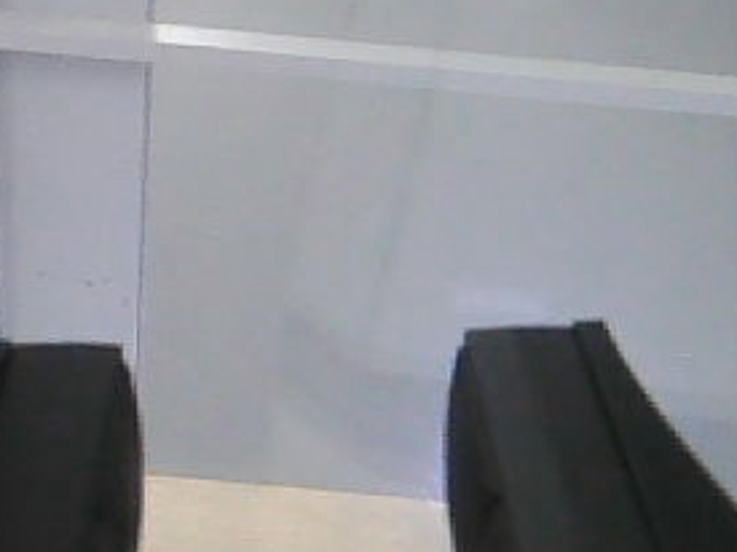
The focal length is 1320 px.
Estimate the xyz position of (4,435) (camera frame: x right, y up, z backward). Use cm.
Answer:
(-2.7, -1.2, -10.1)

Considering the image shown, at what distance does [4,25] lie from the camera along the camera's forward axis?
428 millimetres

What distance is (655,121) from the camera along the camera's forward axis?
45.1 centimetres

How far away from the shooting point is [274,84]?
1.551ft

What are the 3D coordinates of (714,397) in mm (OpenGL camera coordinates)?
(136, -47, -549)

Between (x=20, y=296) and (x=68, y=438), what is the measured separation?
0.406m

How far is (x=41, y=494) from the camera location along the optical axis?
0.313 feet

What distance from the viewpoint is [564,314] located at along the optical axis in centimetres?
50.1

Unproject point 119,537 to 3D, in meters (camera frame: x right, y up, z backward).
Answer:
(-0.019, -0.019, -0.104)

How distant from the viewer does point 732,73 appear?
451 mm

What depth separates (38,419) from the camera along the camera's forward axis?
103 millimetres

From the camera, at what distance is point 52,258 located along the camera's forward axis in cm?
49.0

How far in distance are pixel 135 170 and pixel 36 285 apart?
0.067 meters

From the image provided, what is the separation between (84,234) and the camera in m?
0.485
